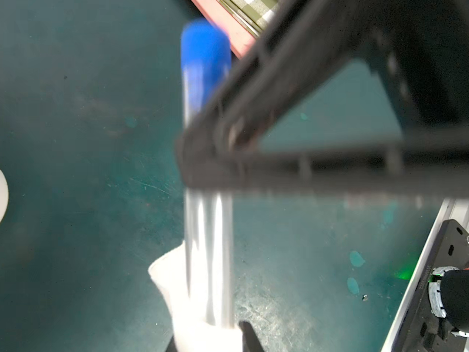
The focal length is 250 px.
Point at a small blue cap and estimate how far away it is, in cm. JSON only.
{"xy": [203, 40], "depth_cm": 7.1}
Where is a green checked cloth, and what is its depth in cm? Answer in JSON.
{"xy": [250, 3], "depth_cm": 33.0}
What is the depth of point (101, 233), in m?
0.213
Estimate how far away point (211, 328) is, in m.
0.084
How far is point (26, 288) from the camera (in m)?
0.188
